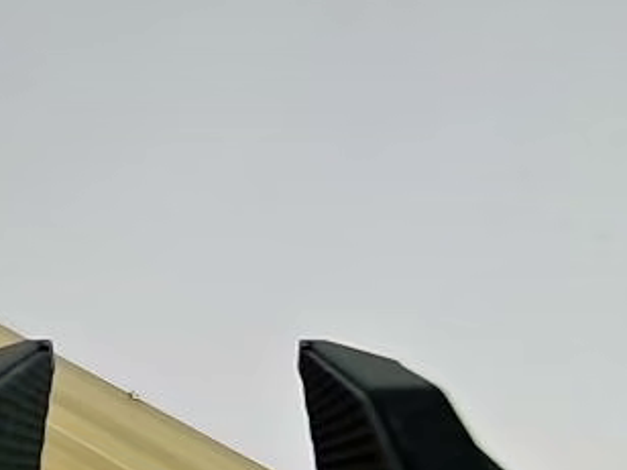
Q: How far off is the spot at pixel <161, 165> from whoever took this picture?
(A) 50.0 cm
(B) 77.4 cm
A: B
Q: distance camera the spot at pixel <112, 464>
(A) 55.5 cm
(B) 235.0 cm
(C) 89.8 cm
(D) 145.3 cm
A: A
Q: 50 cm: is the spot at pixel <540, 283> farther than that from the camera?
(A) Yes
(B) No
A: A
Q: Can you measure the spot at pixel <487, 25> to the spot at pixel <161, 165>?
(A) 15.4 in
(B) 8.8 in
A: A
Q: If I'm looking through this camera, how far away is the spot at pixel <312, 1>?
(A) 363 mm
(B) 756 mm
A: B
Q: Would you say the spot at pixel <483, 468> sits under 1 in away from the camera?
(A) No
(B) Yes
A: A
